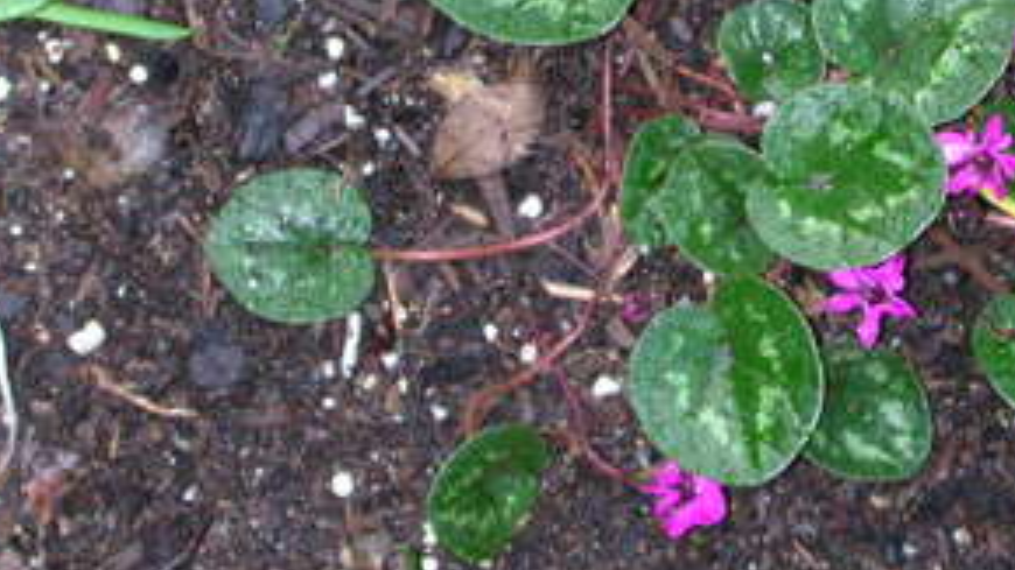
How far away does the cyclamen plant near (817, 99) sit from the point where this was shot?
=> Approx. 36.7 centimeters
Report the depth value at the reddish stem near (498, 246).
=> Approx. 38.6 centimeters
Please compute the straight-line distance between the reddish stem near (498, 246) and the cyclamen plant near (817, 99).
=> Approx. 5.4 centimeters
